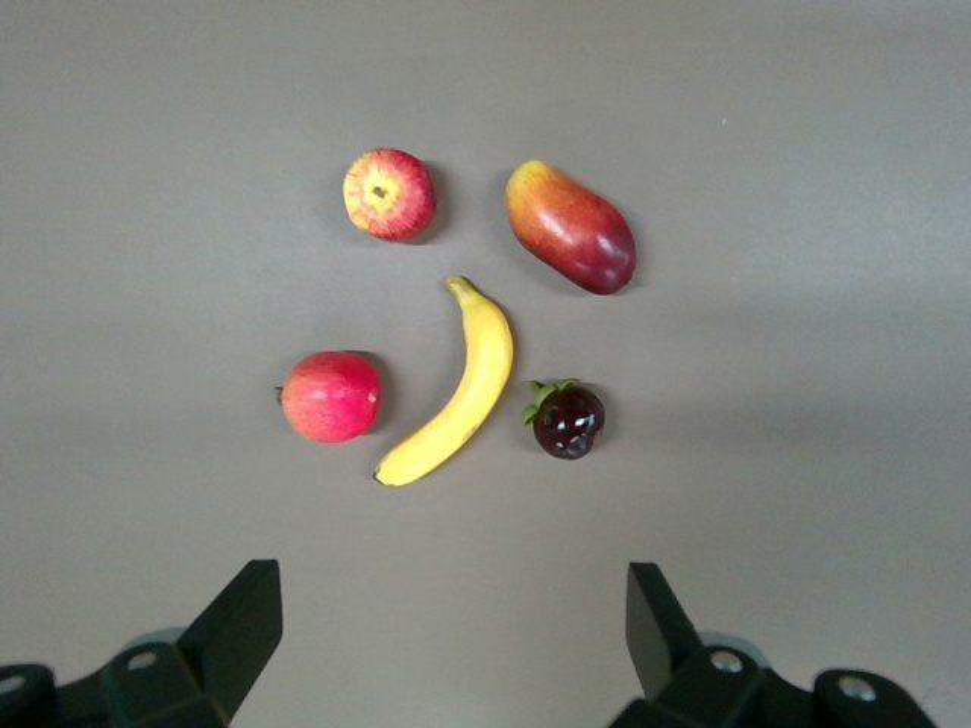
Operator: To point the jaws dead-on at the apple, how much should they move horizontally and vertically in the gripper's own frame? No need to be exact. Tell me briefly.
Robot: Move 7 cm to the left and 17 cm up.
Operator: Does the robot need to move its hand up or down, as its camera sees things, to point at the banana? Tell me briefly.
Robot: The gripper should go up.
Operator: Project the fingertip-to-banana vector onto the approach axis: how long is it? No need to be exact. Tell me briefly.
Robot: 32 cm forward.
